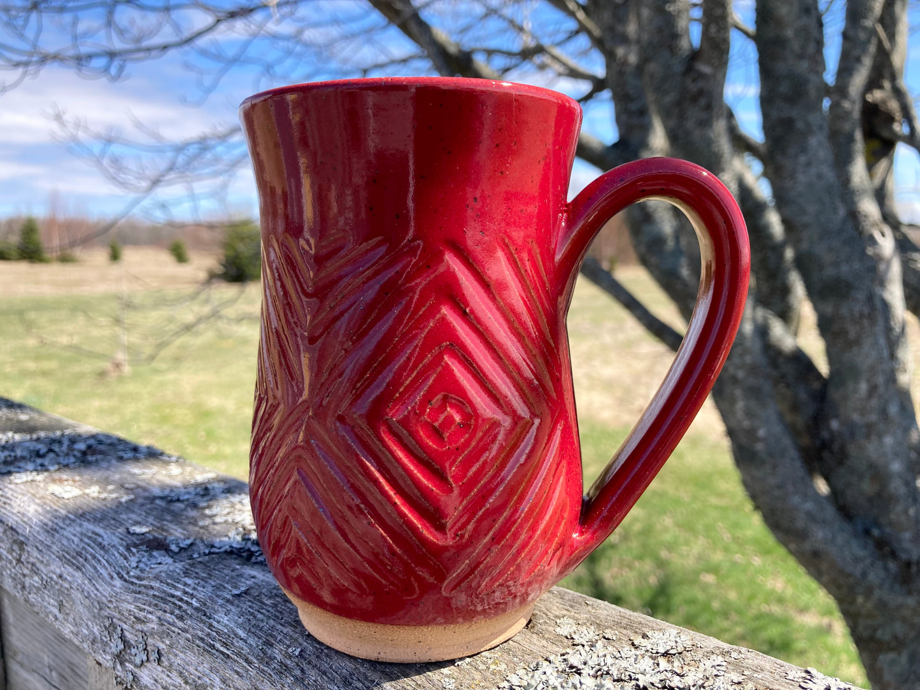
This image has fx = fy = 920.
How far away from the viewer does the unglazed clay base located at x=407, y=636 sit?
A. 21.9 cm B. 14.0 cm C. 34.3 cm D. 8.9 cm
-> A
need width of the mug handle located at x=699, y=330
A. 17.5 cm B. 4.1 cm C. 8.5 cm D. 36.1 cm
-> B
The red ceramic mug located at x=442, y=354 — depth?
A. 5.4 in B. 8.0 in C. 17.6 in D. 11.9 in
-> B
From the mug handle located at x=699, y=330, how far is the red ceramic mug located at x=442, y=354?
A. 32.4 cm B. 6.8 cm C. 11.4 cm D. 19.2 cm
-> B
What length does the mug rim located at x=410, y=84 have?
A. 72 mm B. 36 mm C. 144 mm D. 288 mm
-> A
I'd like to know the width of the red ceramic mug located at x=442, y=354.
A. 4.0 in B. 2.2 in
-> A
